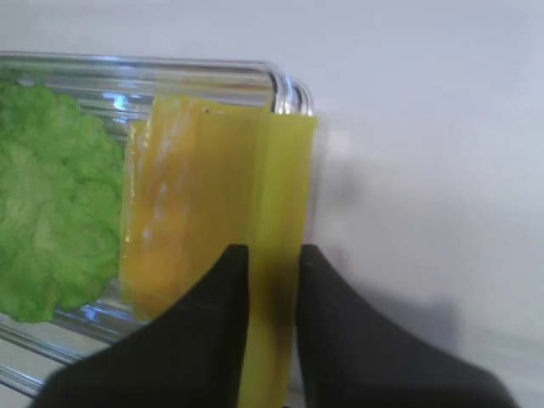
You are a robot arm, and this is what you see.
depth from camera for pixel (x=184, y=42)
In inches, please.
8.4 inches

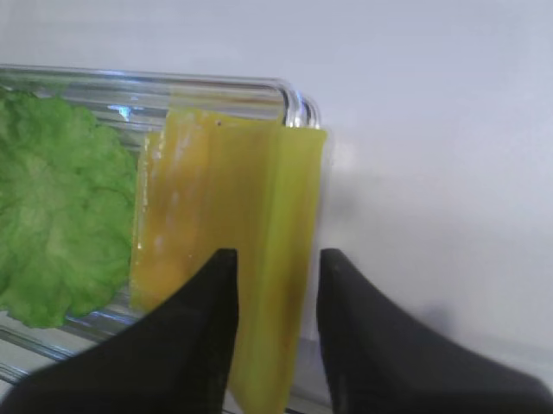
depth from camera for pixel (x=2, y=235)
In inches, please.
8.9 inches

